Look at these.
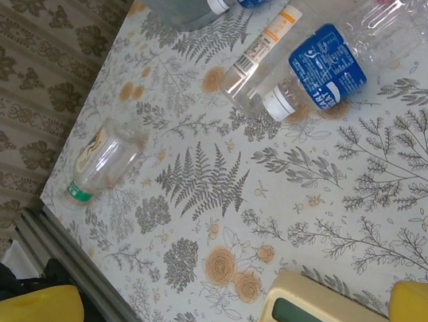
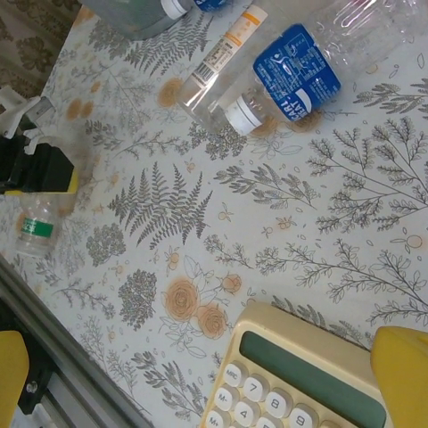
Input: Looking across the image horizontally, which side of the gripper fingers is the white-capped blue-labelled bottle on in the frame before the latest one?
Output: Right.
